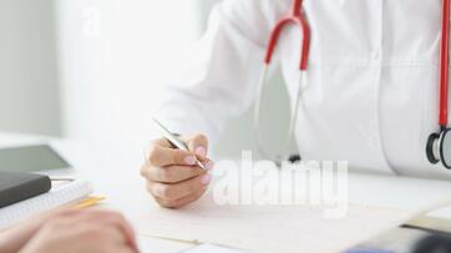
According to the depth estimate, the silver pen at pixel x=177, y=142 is 1.4 m from the camera.
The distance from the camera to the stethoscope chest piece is 1.5 m.
